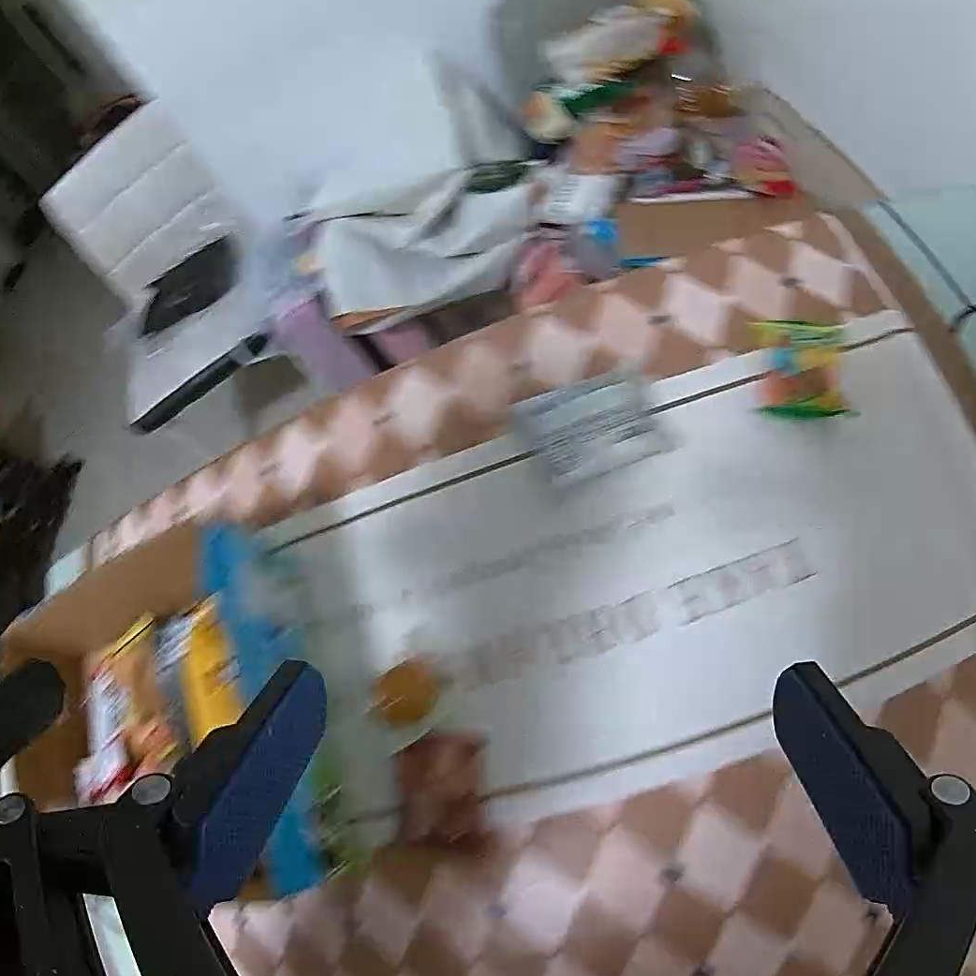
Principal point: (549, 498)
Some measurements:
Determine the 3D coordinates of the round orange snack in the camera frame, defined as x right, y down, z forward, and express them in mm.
[-91, 121, 360]
